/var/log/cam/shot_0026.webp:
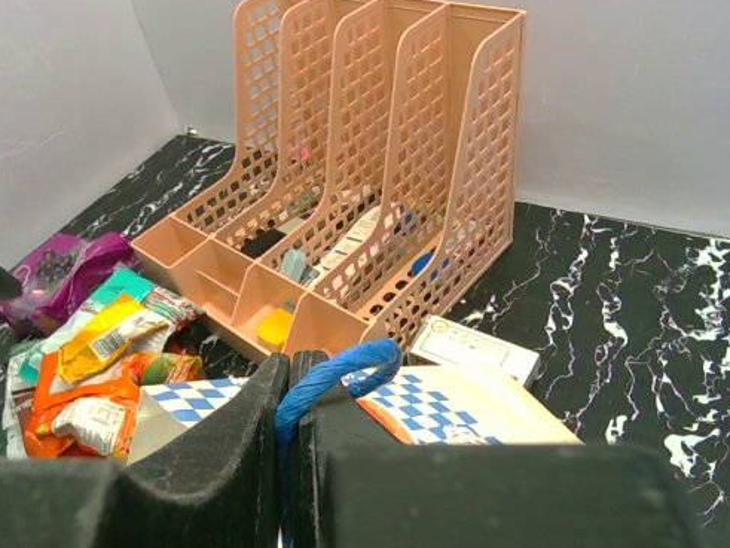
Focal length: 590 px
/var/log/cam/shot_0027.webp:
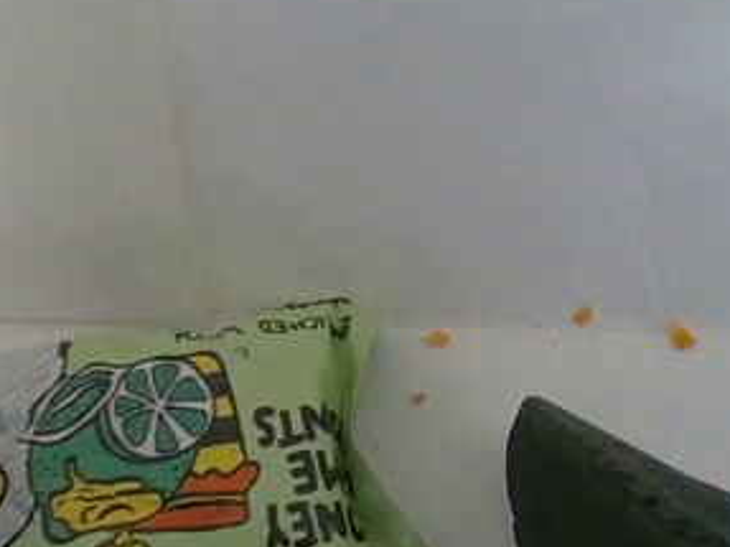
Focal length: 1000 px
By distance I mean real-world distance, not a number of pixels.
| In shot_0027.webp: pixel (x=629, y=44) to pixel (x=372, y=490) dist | 7 centimetres |
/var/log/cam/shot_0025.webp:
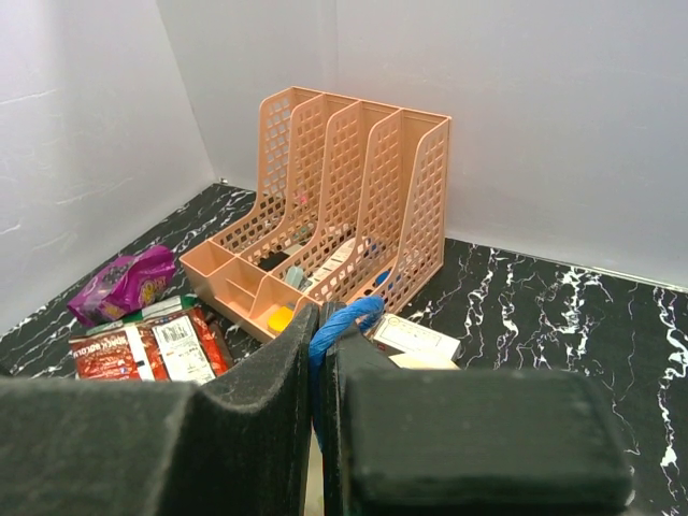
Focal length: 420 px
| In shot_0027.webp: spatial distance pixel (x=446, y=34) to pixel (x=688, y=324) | 6 centimetres |
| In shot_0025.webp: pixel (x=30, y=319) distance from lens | 76 centimetres |
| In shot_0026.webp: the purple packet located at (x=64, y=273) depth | 68 centimetres |
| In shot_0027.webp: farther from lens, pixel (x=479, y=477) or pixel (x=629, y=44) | pixel (x=479, y=477) |
